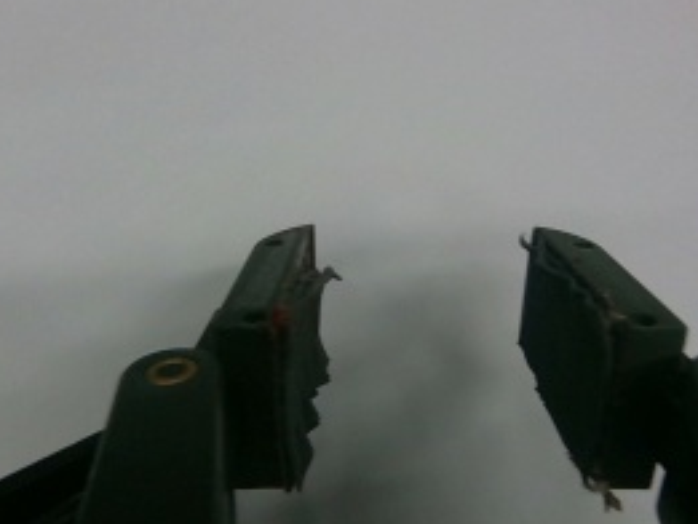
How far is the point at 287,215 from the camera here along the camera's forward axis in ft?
0.454

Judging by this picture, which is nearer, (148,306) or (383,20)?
(148,306)

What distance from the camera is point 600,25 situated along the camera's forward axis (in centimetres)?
18.6

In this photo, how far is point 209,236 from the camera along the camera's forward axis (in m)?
0.133

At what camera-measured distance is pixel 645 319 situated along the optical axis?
0.239ft

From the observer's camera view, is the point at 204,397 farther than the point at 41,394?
No

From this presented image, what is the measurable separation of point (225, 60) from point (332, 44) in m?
0.031

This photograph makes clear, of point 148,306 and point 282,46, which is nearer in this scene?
point 148,306

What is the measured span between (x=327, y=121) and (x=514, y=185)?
0.170ft

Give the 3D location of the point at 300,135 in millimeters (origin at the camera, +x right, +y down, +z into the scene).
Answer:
(-12, -33, 151)

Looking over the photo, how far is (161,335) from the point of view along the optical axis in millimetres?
121

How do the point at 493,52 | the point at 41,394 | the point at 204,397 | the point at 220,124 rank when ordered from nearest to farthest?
the point at 204,397
the point at 41,394
the point at 220,124
the point at 493,52

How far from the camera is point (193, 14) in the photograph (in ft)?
0.565

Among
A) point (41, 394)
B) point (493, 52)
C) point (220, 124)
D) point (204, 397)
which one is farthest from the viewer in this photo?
point (493, 52)

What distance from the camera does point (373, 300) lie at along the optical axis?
5.05 inches

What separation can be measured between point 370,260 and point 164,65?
0.082m

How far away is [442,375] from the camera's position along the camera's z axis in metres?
0.123

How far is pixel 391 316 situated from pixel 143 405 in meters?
0.070

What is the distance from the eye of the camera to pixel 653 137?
6.36 inches

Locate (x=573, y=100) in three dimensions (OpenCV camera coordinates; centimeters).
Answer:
(6.6, -4.7, 16.6)

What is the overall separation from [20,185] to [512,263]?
116mm

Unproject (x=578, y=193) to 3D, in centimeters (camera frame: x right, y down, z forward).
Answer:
(6.0, -1.8, 14.9)
